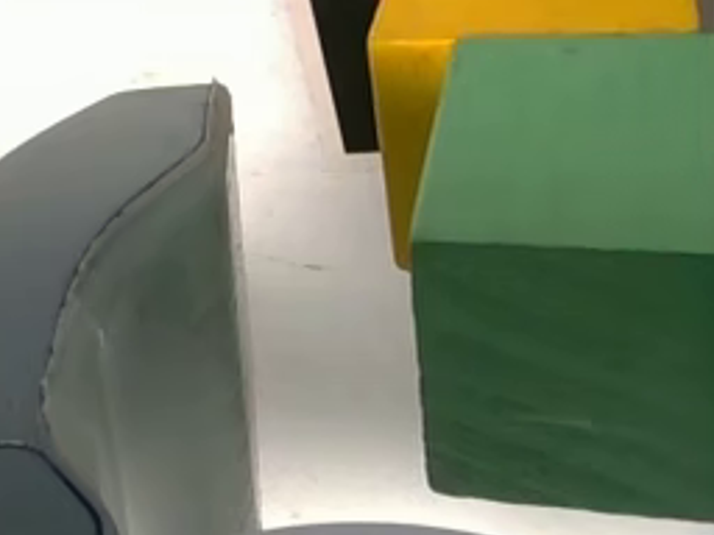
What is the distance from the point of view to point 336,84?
0.241 metres

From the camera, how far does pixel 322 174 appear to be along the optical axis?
0.849 feet

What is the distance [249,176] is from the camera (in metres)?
0.263

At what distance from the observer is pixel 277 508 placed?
352 millimetres

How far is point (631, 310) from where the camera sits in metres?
0.107

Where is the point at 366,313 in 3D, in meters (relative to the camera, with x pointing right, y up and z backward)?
(0.002, -0.012, -0.286)

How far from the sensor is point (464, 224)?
0.108 meters

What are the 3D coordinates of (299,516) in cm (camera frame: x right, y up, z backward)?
(-1.9, -7.9, -35.2)

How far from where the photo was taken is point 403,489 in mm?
334

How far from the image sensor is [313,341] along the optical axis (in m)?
0.297

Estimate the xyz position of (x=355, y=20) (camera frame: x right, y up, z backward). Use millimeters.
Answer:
(-1, 52, -229)

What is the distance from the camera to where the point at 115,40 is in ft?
0.795
